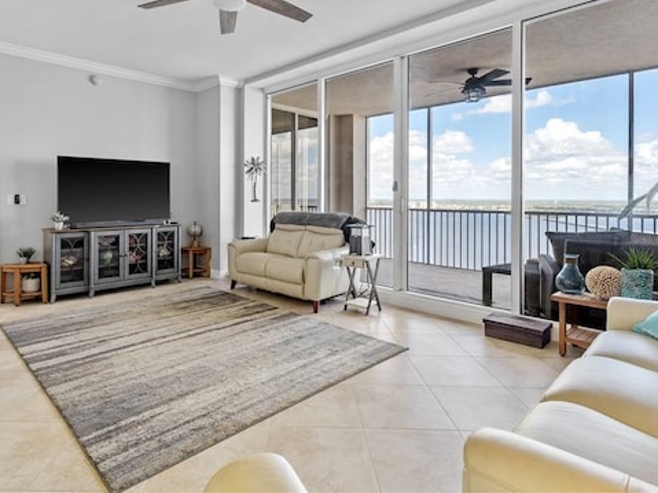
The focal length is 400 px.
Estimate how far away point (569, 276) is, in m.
2.877
